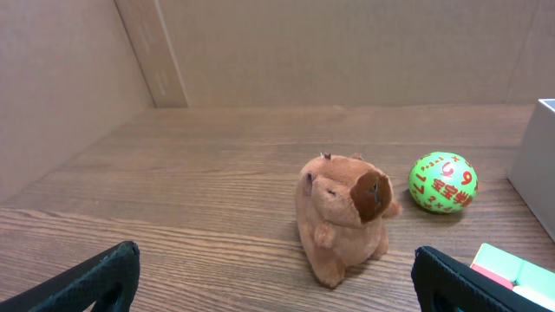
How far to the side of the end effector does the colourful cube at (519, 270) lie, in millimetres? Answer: Roughly 169 millimetres right for the colourful cube at (519, 270).
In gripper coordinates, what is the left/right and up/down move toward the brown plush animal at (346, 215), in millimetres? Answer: Aligning the claw with the brown plush animal at (346, 215) in gripper coordinates takes 52 millimetres right and 62 millimetres down.
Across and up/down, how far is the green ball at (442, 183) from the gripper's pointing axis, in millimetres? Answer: Aligning the claw with the green ball at (442, 183) in the gripper's frame takes 163 millimetres right and 74 millimetres down.
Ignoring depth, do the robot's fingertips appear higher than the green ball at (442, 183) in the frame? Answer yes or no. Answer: No.
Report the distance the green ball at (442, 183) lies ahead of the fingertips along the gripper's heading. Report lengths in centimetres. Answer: 16.8 centimetres forward.
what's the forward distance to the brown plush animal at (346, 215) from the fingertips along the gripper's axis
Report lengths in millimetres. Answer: It's 102 millimetres.
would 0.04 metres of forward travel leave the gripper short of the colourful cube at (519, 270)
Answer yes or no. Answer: yes
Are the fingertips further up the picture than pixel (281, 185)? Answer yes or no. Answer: No.
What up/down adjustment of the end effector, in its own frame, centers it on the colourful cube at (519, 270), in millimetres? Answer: In gripper coordinates, the vertical correction needed to align with the colourful cube at (519, 270) is 85 millimetres down.
